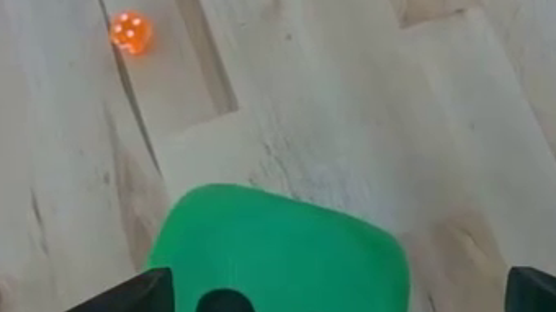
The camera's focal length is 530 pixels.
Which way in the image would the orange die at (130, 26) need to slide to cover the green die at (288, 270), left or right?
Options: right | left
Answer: right
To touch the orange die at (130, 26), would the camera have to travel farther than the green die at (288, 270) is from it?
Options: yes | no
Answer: yes
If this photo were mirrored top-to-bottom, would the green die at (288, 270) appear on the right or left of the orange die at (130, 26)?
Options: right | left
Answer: right
